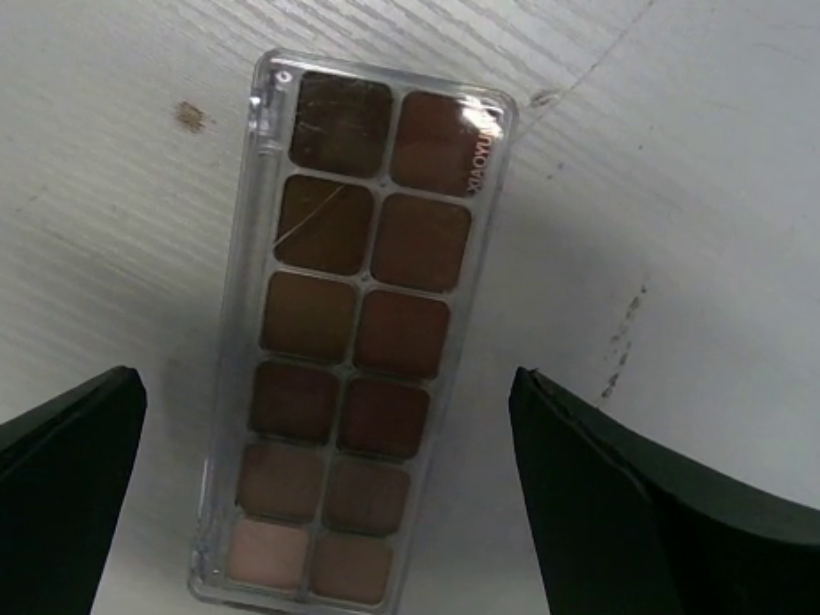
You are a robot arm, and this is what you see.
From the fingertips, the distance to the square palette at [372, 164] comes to 4.8 centimeters.
